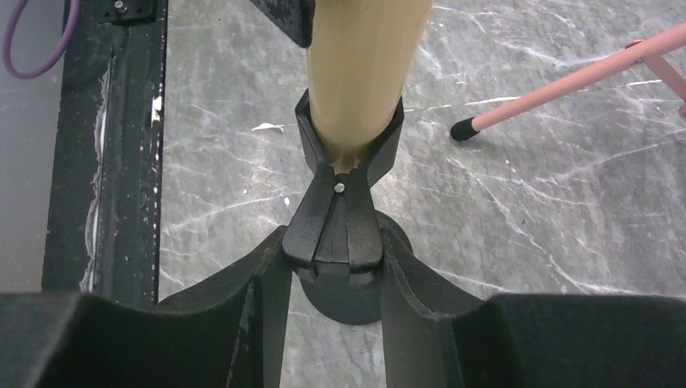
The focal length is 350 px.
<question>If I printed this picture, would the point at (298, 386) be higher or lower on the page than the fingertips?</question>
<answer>In the picture, the point at (298, 386) appears lower than the fingertips.</answer>
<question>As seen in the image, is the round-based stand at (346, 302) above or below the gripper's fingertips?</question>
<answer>In the image, the round-based stand at (346, 302) is below the gripper's fingertips.</answer>
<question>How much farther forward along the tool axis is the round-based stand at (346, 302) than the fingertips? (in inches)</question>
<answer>That'd be 1.9 inches.</answer>
